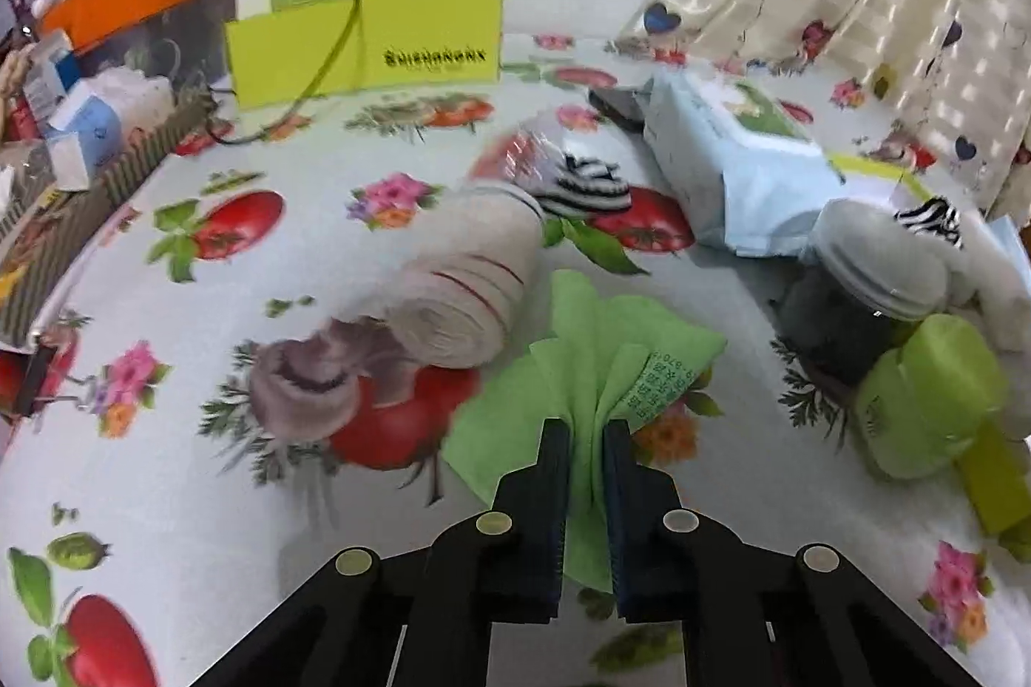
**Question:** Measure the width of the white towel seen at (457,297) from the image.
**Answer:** I'd put it at 4.2 centimetres.

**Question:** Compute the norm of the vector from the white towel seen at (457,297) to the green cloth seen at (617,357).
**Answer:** Approximately 5.4 centimetres.

